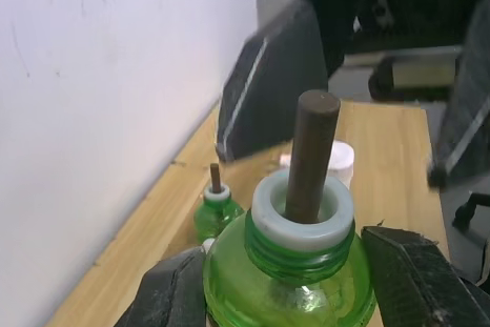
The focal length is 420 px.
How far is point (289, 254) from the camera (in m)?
0.08
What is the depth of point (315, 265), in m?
0.08
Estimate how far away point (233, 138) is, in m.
0.09
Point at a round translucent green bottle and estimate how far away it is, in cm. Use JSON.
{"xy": [290, 300], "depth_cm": 8.8}
